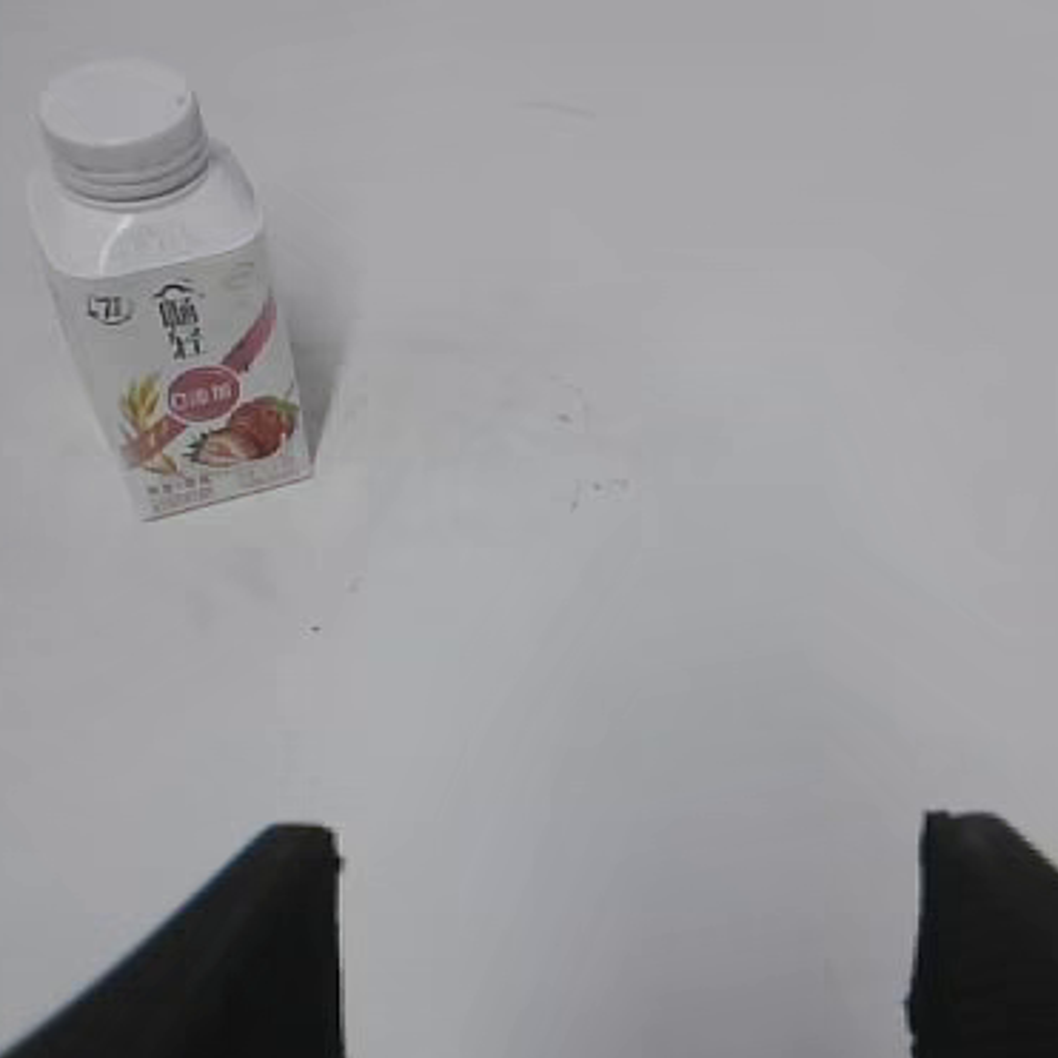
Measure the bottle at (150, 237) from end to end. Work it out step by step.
Real size ≈ 13.1 cm
Edges: (104, 62), (220, 501)
Size in pixels = √((220 − 104)² + (501 − 62)²) = 454 px
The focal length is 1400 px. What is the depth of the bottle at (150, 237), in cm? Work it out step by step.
Distance from the camera = focal length × real size / size in pixels = 1400 × 13.1 / 454 = 40.4 cm
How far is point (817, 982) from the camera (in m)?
0.359
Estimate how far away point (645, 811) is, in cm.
38.4
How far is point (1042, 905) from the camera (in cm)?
10.0
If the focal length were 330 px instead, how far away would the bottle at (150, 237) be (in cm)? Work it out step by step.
Distance from the camera = focal length × real size / size in pixels = 330 × 13.1 / 454 = 9.5 cm
